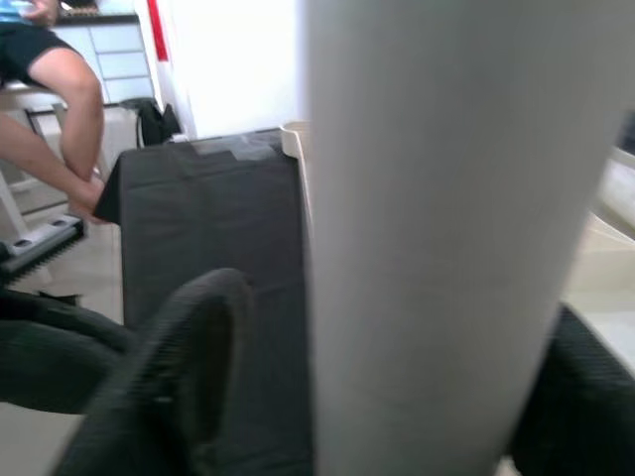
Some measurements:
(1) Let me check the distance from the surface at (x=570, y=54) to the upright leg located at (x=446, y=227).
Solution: about 1.9 centimeters
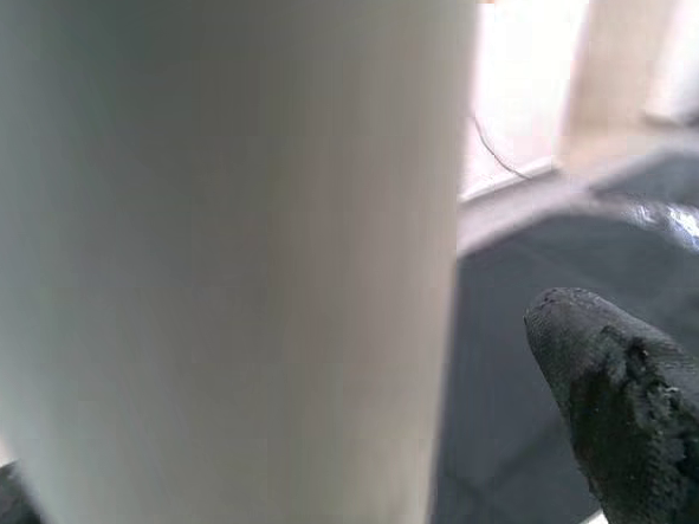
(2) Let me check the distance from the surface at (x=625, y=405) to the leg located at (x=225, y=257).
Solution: about 5.9 centimeters
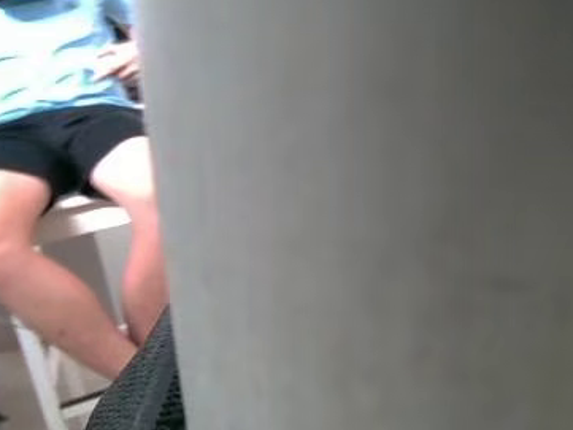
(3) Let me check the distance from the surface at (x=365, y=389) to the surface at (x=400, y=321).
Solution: about 0.7 centimeters
